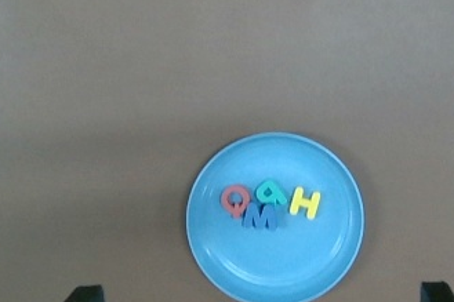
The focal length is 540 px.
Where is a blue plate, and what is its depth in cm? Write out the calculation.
Position in the image: (271, 269)
Endpoints: (185, 220), (364, 220)
Apparent size = 364 − 185 = 179 px
True size ≈ 19.9 cm
Depth = focal length × true size / apparent size = 540 × 19.9 / 179 = 60.0 cm
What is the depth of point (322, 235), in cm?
61.2
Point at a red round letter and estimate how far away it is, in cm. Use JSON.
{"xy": [233, 202], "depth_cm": 60.5}
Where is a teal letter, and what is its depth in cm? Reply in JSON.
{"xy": [271, 193], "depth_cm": 60.3}
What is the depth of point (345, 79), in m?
0.61
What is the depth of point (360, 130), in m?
0.61
